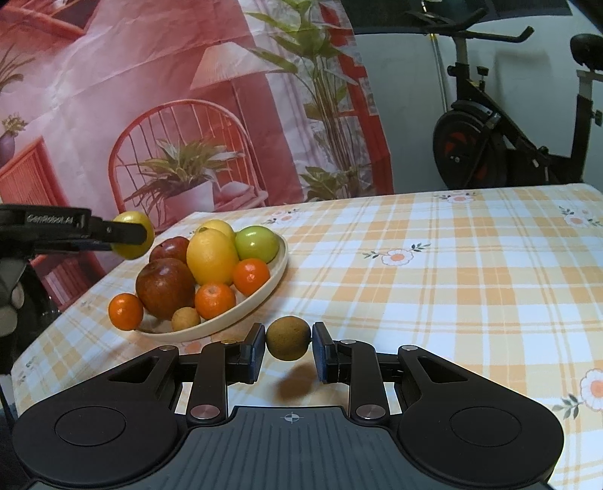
1. Need to know the nearer one: the plate at (264, 290) or the surface at (369, 39).
plate at (264, 290)
2. Let me know the depth of the green apple at (257, 243). In centimetres, please. Round it.
30
3. Looking at this photo, what's the depth of the small brown round fruit at (288, 338)? In centimetres, please. Round it.
14
